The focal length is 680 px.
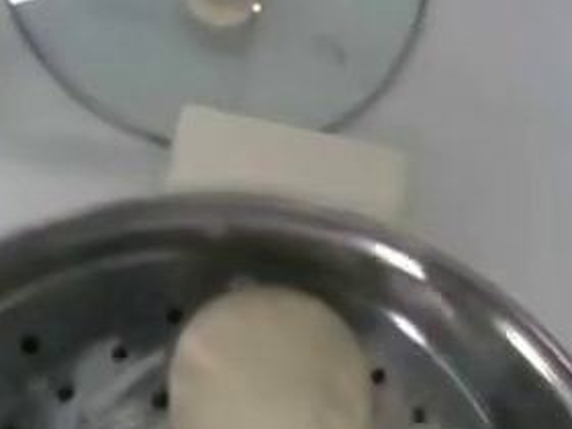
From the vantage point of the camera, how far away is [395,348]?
244 mm

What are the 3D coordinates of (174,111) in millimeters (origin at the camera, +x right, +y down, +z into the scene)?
(-70, -63, 428)

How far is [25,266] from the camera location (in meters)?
0.192

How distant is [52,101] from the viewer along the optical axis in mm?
418

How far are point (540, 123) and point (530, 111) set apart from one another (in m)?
0.010

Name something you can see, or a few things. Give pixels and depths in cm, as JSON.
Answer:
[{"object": "baozi", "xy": [270, 395], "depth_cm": 21.5}]

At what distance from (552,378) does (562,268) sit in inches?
9.72

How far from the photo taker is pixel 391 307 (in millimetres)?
230

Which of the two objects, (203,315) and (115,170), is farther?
(115,170)

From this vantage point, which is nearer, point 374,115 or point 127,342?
point 127,342

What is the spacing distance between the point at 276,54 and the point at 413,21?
0.095m

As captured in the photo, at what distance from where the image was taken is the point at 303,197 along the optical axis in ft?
0.926

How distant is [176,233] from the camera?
8.10 inches

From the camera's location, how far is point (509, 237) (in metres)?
0.438

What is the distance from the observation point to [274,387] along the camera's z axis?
0.710 feet

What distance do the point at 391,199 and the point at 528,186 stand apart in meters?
0.195

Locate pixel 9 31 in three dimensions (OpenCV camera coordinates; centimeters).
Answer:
(-17.2, -11.3, 42.3)

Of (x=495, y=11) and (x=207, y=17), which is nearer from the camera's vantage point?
(x=207, y=17)
